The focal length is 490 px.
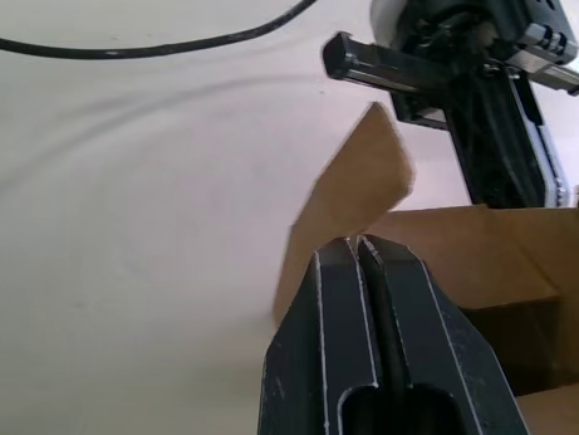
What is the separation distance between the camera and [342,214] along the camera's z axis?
111mm

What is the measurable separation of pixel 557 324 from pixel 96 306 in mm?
152

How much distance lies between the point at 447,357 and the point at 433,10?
13.4cm

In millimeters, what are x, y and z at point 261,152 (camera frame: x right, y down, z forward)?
(-13, -30, 232)

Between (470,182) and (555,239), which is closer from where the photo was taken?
(555,239)

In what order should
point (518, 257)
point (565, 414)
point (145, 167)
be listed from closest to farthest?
point (565, 414) → point (518, 257) → point (145, 167)

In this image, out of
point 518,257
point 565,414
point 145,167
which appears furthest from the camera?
point 145,167

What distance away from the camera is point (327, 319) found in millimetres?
67

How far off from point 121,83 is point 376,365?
0.227m

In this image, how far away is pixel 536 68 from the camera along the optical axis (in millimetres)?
165

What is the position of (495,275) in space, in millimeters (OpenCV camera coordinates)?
(51, 15, 119)

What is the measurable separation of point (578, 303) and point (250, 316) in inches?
4.33

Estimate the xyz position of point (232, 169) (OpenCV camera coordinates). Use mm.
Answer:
(-25, -22, 226)

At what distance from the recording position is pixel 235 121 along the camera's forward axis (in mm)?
242

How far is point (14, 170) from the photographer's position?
21.6 cm

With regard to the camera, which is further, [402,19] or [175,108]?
[175,108]

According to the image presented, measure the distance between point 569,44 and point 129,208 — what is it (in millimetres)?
175

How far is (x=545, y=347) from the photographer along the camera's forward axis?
121mm

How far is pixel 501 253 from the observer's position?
0.416ft

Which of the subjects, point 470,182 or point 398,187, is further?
point 470,182

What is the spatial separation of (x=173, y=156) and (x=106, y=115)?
41mm

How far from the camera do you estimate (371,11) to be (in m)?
0.179

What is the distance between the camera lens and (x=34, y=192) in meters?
0.210
